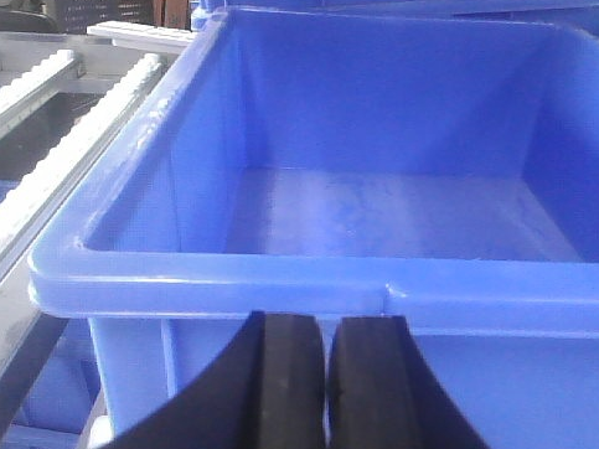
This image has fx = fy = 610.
> Along the viewing direction, how far away is the point at (375, 140)? No need to be exact. Write numbers in words.
sixty-three centimetres
> Along the viewing direction, how far away is the point at (438, 285)? No need to be exact. Write numbers in words.
nineteen centimetres
> Along the viewing direction, how far away is the point at (354, 232)? No need to be exact. Write numbers in words.
fifty-five centimetres
> Along the viewing direction, how far away is the point at (321, 19)? No need to be exact. Write numbers in words.
fifty-seven centimetres
> Along the viewing direction, how far away is the point at (60, 231)? No need to be exact. Write numbers in words.
twenty-one centimetres
> Along the viewing direction, how far away is the point at (495, 109)? No need to be exact. Write numbers in words.
sixty-two centimetres
